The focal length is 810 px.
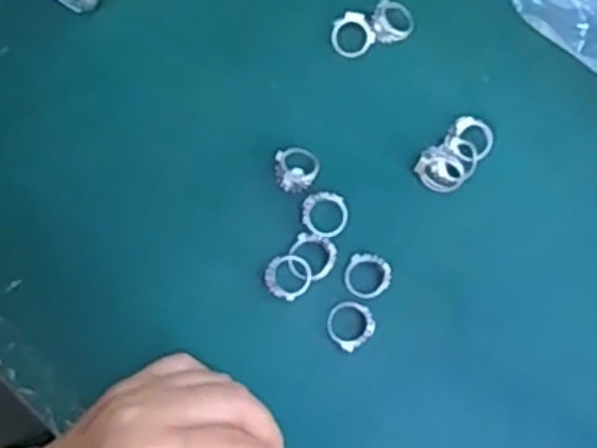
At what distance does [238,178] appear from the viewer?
402 mm

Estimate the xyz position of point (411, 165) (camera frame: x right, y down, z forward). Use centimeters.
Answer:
(5.6, -2.9, 40.6)

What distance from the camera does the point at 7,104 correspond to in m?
0.41

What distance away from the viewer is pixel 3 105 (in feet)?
1.36

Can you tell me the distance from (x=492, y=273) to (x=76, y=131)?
0.22 m

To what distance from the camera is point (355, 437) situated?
38.6cm

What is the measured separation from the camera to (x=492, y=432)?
0.39m

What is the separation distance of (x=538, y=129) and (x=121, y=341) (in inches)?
9.13

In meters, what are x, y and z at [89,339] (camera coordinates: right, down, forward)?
(-0.100, 0.055, 0.390)

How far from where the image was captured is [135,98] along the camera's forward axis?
0.41 metres

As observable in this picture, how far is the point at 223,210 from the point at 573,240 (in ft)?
0.57

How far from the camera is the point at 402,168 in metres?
0.41

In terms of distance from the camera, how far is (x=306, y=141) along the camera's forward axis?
0.41 meters

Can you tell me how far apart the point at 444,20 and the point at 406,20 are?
0.065ft

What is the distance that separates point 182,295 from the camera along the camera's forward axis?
0.40 metres

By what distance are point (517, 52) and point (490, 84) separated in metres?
0.02

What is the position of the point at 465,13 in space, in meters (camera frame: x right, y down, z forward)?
(0.087, -0.110, 0.423)

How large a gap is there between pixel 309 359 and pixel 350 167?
97 mm
